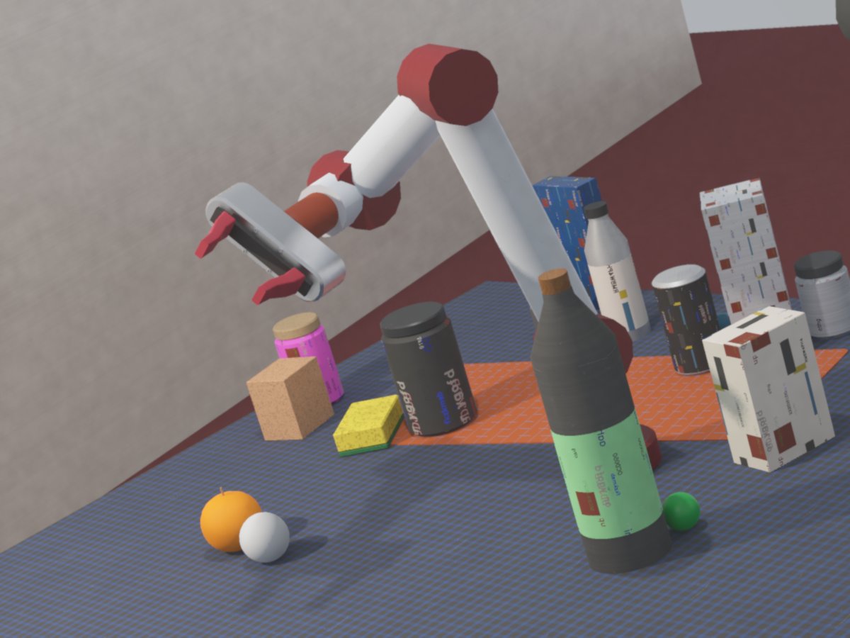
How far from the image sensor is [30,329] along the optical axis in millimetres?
5477

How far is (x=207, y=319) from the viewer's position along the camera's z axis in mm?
5953

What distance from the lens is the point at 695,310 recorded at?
2.739 meters

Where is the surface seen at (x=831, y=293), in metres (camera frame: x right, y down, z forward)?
(0.487, -0.030, 2.736)

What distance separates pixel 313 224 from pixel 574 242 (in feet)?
2.397

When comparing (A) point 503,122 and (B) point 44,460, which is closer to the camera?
(B) point 44,460

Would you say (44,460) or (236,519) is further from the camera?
(44,460)

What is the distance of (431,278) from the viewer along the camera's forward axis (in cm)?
660.7

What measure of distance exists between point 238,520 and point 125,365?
3.146 m

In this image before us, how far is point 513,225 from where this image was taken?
95.68 inches

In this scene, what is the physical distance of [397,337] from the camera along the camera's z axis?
278.6 centimetres

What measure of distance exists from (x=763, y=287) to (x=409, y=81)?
56.2 centimetres

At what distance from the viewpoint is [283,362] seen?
299.9 centimetres

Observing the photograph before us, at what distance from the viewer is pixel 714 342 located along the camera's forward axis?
2429 millimetres

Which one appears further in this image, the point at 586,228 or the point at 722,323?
the point at 586,228

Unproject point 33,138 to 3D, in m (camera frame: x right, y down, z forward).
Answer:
(-0.943, -0.435, 5.506)

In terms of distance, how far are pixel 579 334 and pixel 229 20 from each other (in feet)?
12.973
